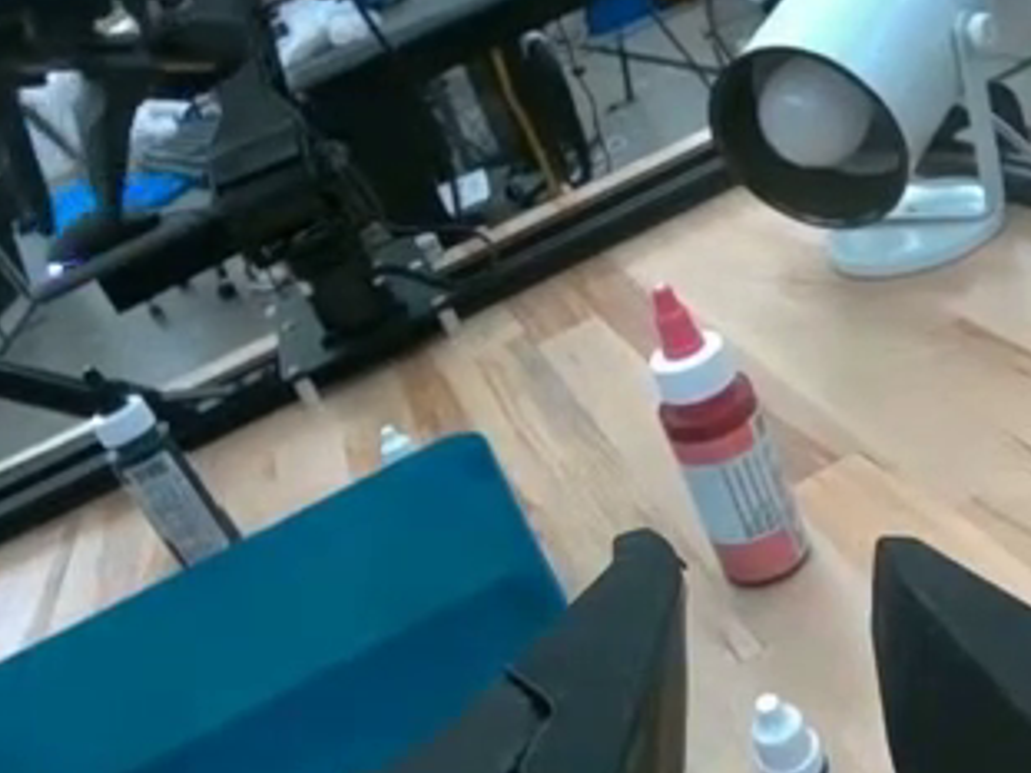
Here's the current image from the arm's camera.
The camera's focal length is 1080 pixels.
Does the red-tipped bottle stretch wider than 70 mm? No
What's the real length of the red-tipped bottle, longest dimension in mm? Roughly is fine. 118 mm
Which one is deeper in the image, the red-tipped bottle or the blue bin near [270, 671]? The blue bin
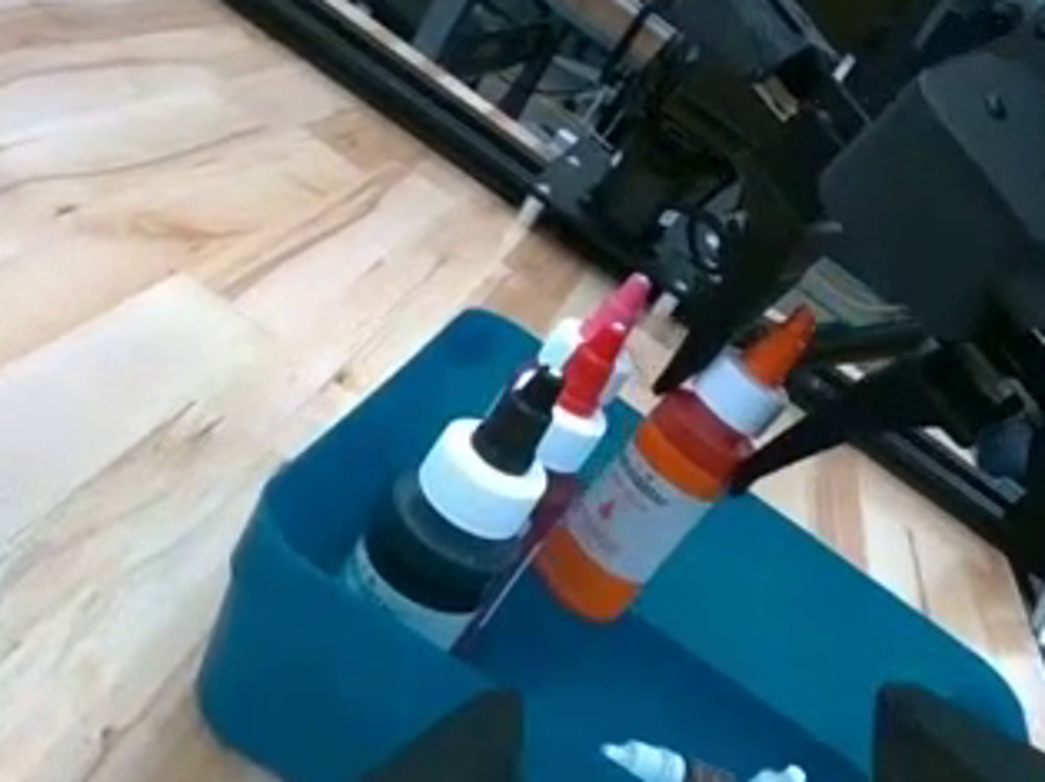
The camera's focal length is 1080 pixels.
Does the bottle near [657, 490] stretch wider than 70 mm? No
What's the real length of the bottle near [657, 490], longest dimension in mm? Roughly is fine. 119 mm
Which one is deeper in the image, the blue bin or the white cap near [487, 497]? The blue bin
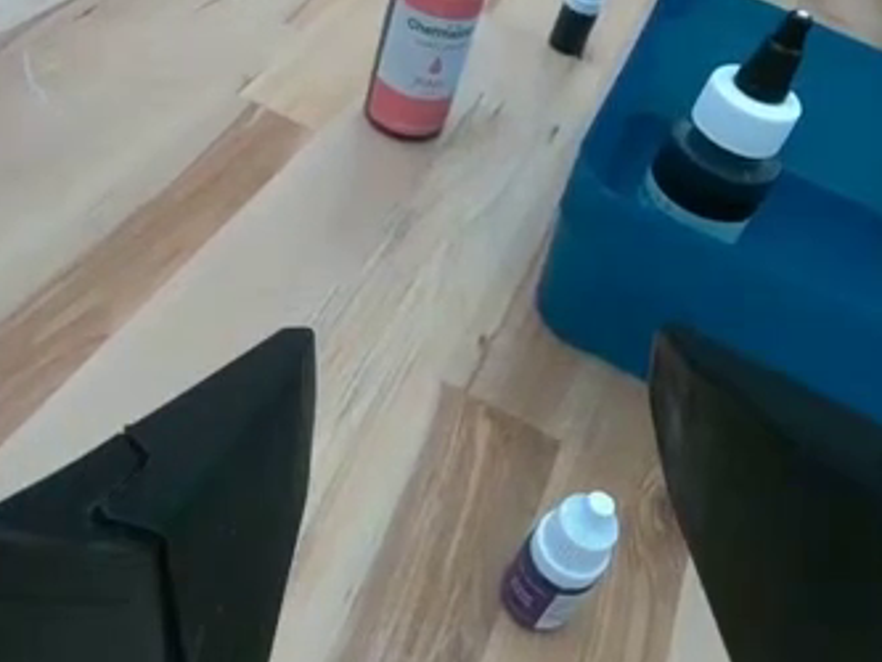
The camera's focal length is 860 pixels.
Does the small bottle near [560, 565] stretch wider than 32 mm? No
